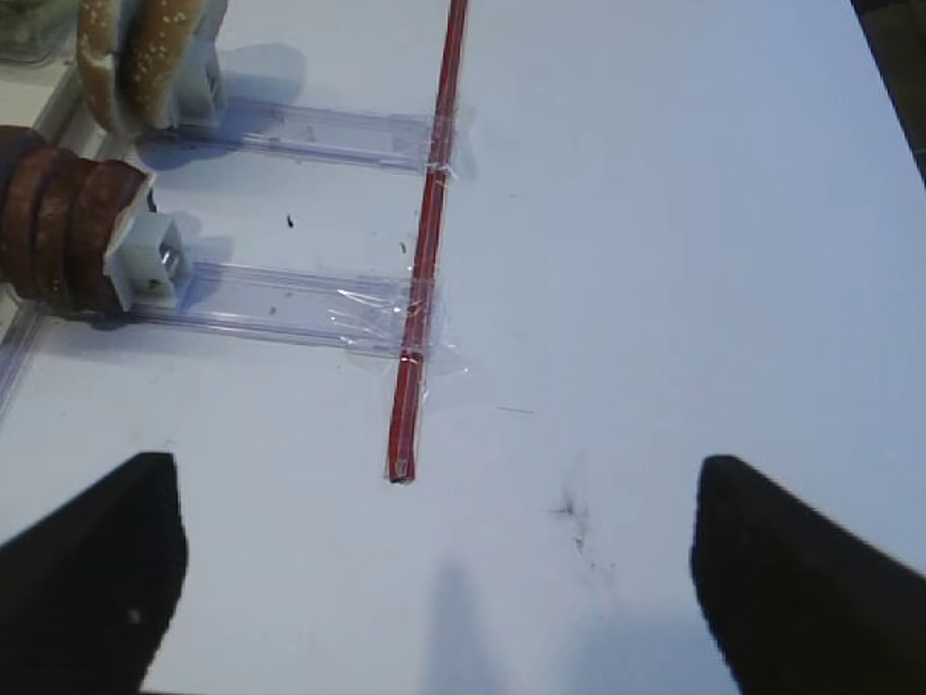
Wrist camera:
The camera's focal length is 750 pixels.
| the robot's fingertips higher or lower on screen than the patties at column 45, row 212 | lower |
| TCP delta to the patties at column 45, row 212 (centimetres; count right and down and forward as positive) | (-15, +0, +18) |
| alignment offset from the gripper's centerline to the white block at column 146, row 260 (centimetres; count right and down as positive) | (-12, +2) |
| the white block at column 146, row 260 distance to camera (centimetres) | 30 |
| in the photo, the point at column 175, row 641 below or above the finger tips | below |
